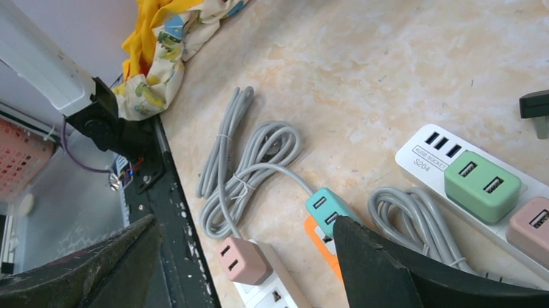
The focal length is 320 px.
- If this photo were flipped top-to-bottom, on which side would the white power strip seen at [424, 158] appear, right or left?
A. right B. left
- A.
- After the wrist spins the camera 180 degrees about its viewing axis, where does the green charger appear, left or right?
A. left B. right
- A.
